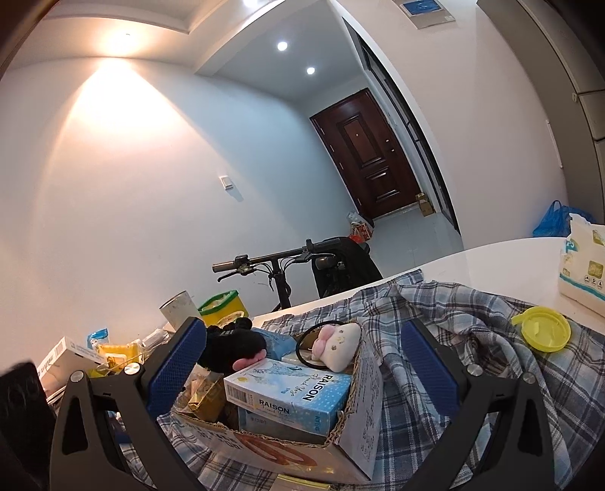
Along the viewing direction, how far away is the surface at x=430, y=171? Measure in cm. Around 236.2 cm.
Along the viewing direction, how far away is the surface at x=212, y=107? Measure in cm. Around 148.7 cm.
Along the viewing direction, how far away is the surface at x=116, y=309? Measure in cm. Around 64.6 cm.
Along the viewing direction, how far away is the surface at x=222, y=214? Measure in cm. Around 130.0 cm.
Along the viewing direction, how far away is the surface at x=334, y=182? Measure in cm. Around 346.1 cm.
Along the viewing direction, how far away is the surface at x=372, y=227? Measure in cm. Around 370.8 cm.
